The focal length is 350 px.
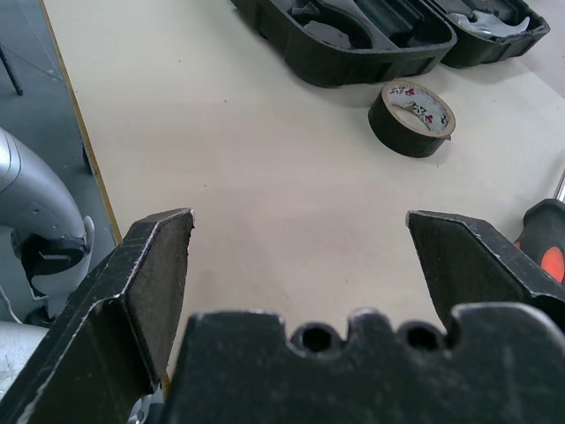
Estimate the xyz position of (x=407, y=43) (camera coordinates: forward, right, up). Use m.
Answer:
(0.261, 0.096, 0.127)

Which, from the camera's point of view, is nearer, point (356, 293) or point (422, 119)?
point (356, 293)

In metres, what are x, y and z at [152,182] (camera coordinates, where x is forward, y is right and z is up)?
(0.144, -0.053, 0.013)

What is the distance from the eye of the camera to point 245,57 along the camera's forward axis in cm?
21.1

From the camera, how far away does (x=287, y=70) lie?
215mm

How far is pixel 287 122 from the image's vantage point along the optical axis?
0.620 feet

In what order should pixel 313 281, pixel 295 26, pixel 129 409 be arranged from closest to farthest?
pixel 129 409
pixel 313 281
pixel 295 26

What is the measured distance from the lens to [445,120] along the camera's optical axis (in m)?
0.209

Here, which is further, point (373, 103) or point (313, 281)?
point (373, 103)

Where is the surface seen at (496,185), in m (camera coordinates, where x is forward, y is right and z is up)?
(0.209, 0.131, 0.016)

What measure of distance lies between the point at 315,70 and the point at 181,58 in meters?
0.076

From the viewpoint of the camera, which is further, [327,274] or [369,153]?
[369,153]

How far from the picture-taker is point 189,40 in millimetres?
206

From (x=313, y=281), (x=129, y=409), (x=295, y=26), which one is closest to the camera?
(x=129, y=409)

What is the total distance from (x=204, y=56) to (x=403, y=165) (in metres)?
0.130

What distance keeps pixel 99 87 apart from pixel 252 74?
83 mm

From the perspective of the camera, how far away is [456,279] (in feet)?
0.260

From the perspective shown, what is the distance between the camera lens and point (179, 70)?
0.189m

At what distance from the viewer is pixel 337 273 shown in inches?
5.64

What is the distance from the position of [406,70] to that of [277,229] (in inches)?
6.13

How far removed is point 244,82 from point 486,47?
0.658 ft

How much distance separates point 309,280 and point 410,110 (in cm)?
14.4

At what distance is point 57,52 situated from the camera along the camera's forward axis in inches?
6.84
